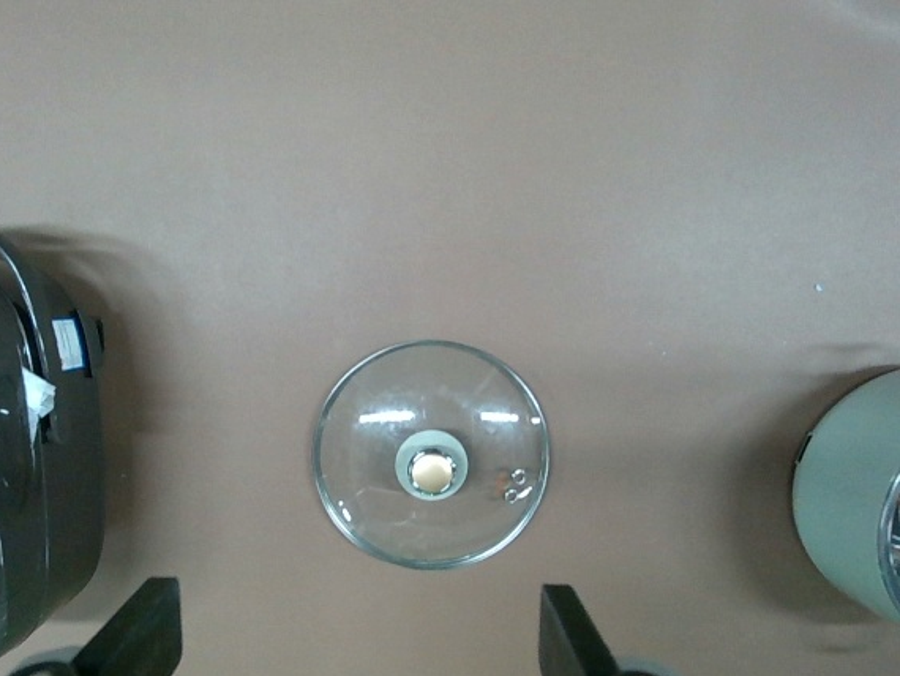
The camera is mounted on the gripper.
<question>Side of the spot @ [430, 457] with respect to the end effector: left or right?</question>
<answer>right</answer>
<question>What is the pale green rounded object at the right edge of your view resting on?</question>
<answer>It is resting on the plain brownish surface.</answer>
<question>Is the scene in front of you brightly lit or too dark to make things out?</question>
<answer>Lit well enough to see</answer>
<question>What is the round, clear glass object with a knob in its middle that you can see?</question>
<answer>A glass pot lid</answer>
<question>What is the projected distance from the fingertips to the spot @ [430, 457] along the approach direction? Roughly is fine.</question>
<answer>16 in</answer>
